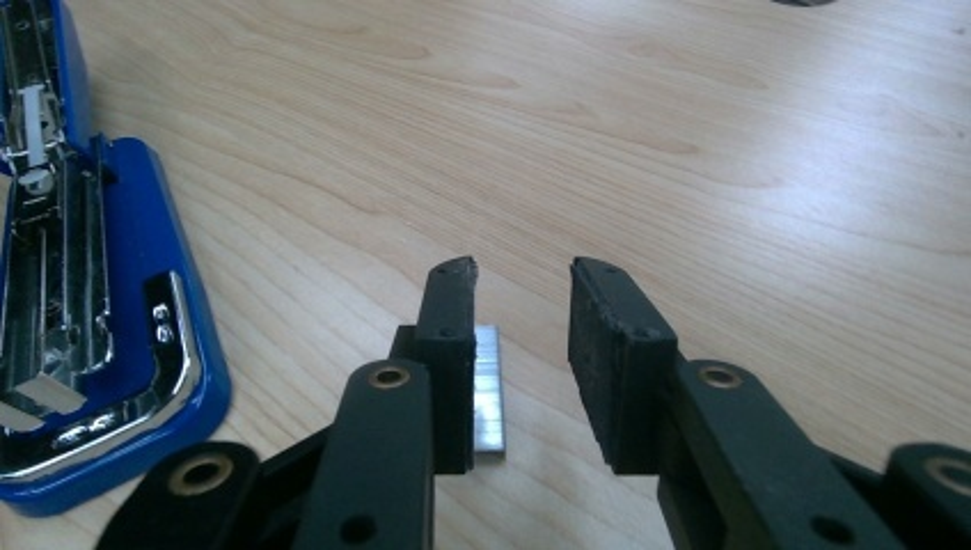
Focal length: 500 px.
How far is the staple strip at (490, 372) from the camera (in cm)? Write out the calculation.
True size ≈ 3.5 cm
Edge pixels: (490, 326), (490, 452)
Size in the image = 452 - 326 = 126 px
Depth = focal length · true size / size in the image = 500 · 3.5 / 126 = 13.9 cm
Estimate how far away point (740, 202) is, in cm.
18.1
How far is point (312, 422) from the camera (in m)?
0.14
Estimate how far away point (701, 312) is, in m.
0.15
